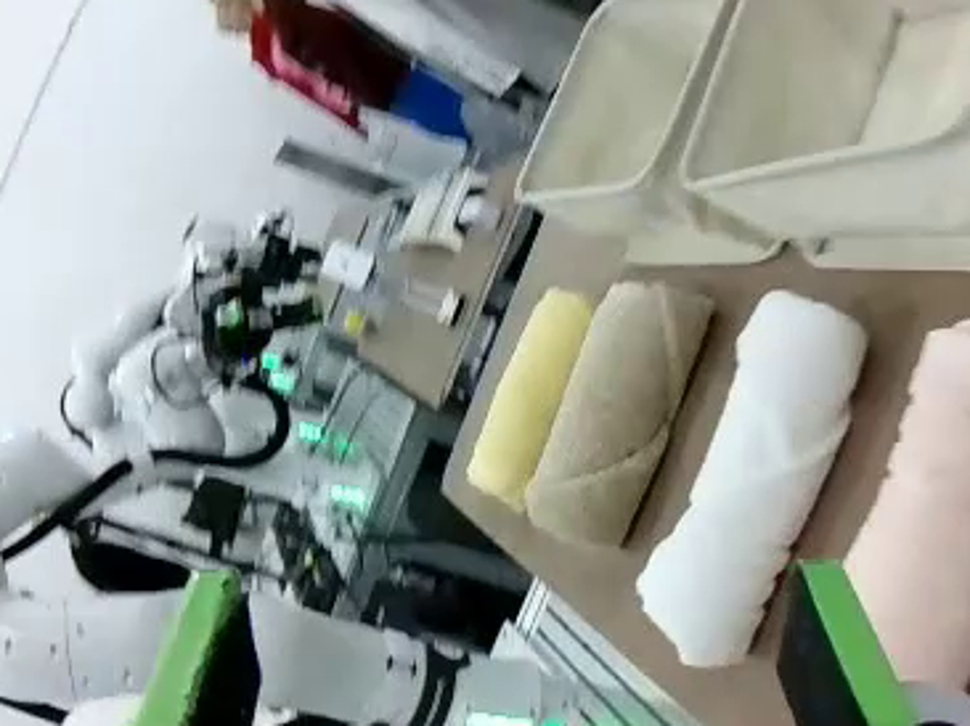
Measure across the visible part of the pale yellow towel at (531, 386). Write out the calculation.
Physical span ≈ 20.5 cm
Opposite edges: (493, 493), (566, 291)
Span in pixels = sqrt((566 - 493)^2 + (493 - 291)^2) = 215 px
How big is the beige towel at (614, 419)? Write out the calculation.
Physical span ≈ 20.9 cm
Opposite edges: (568, 540), (666, 288)
Span in pixels = sqrt((666 - 568)^2 + (540 - 288)^2) = 270 px
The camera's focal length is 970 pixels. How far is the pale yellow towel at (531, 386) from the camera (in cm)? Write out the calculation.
Depth = focal length * physical span / span in pixels = 970 * 20.5 / 215 = 92.5 cm
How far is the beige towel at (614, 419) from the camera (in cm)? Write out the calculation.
Depth = focal length * physical span / span in pixels = 970 * 20.9 / 270 = 75.1 cm
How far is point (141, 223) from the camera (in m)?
4.710
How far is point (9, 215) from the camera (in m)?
4.369
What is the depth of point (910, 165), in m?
0.443
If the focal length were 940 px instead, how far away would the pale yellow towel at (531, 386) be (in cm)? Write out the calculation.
Depth = focal length * physical span / span in pixels = 940 * 20.5 / 215 = 89.6 cm
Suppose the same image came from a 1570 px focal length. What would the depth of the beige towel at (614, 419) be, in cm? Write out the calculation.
Depth = focal length * physical span / span in pixels = 1570 * 20.9 / 270 = 121.5 cm
